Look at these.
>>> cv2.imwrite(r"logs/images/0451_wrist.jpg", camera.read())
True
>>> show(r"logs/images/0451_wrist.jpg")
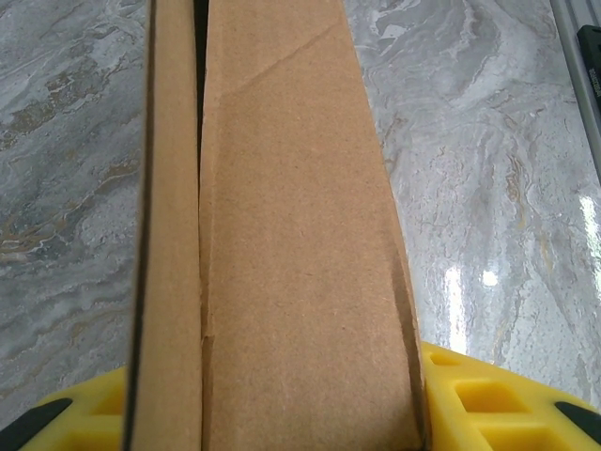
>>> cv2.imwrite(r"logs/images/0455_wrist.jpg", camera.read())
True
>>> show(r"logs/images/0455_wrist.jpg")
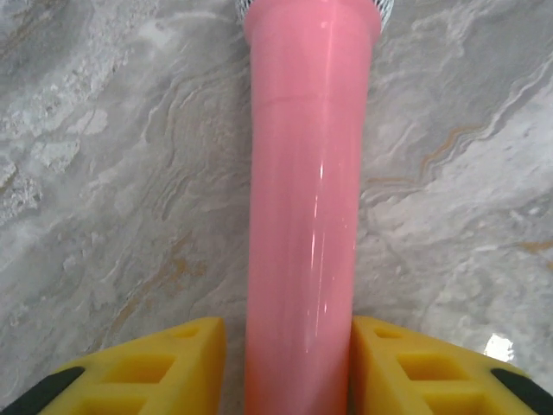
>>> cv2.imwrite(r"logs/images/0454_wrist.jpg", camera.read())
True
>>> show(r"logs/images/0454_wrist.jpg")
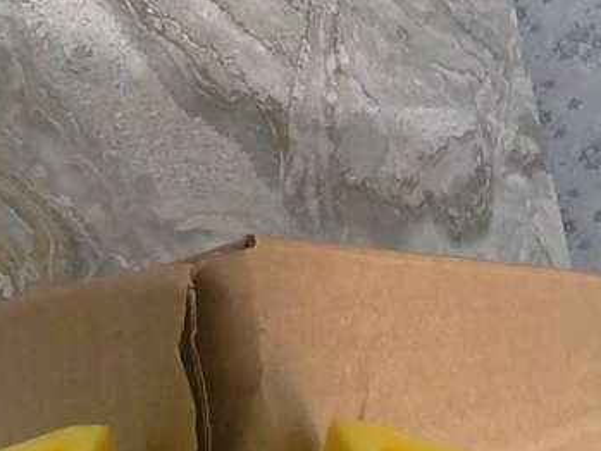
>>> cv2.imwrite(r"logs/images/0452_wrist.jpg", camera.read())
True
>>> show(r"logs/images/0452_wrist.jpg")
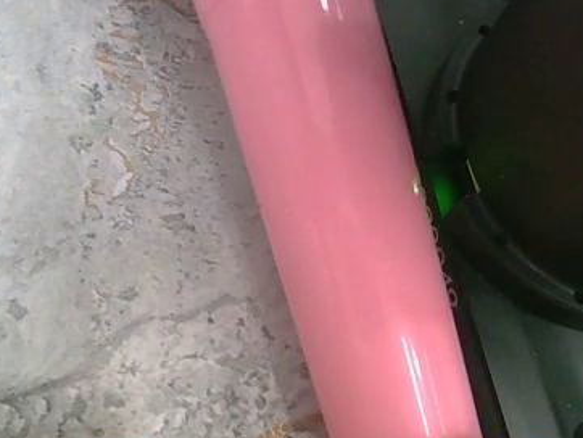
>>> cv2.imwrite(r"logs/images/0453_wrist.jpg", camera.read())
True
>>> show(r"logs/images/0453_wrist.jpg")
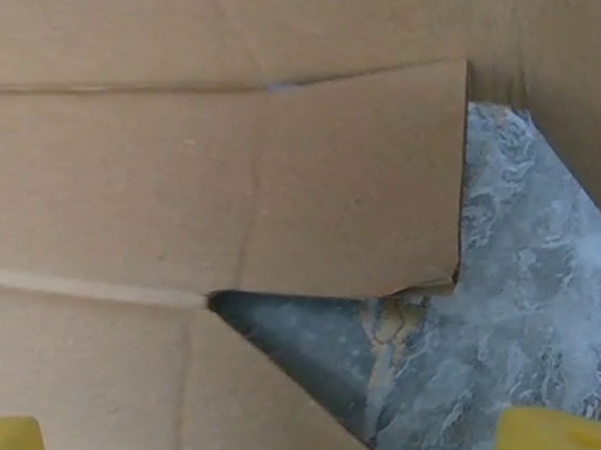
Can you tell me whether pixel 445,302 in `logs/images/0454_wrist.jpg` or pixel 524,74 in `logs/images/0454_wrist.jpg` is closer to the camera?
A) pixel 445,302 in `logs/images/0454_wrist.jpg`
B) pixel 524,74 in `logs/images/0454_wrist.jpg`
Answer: A)
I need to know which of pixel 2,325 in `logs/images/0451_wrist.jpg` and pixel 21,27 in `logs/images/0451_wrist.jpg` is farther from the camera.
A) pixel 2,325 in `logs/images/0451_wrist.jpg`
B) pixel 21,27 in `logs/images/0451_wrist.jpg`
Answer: B)
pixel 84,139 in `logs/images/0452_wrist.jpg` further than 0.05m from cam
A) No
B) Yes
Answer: B)
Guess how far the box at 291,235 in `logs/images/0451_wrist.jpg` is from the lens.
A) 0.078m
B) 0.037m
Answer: A)
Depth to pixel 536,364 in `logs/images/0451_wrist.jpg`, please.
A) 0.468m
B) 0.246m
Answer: B)
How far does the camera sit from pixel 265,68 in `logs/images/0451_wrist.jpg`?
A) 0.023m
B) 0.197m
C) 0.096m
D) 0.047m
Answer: C)
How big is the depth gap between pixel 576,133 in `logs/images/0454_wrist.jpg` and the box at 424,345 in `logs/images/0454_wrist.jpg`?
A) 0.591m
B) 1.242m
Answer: A)
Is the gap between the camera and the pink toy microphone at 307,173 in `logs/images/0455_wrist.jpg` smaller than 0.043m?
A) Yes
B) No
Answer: B)
